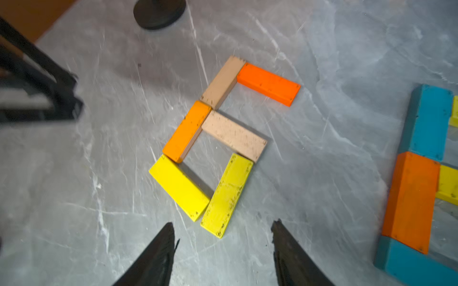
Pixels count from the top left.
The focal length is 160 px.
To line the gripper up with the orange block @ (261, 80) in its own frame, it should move 0.053 m to the right and 0.055 m up.
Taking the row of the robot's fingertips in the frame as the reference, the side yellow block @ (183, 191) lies above it.
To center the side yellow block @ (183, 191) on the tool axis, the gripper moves 0.052 m to the left and 0.055 m down.
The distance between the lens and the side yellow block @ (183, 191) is 0.201 m.
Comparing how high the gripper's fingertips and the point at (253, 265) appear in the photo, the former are higher.
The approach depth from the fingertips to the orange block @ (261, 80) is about 0.184 m.
